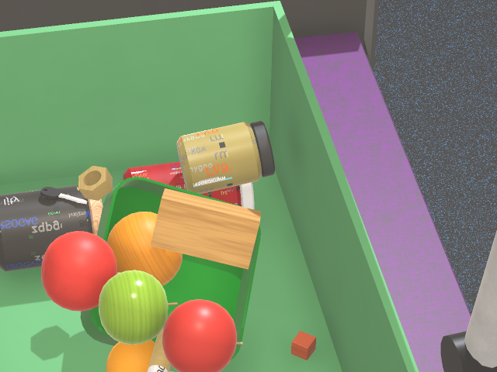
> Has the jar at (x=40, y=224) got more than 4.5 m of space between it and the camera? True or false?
False.
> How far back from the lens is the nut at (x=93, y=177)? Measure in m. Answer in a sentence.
The camera is separated from the nut at (x=93, y=177) by 1.98 m.
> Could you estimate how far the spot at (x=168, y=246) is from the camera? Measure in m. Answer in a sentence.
Measured from the camera, the spot at (x=168, y=246) is 1.85 m away.
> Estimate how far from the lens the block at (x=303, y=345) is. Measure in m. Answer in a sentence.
The image puts the block at (x=303, y=345) at a depth of 1.97 m.
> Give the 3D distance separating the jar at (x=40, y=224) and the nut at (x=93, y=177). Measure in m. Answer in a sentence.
From the jar at (x=40, y=224) to the nut at (x=93, y=177) it is 0.09 m.
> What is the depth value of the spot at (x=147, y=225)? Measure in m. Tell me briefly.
The depth of the spot at (x=147, y=225) is 1.90 m.
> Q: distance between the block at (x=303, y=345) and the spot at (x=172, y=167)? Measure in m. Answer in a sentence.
Measured in 3D, the distance from the block at (x=303, y=345) to the spot at (x=172, y=167) is 0.27 m.
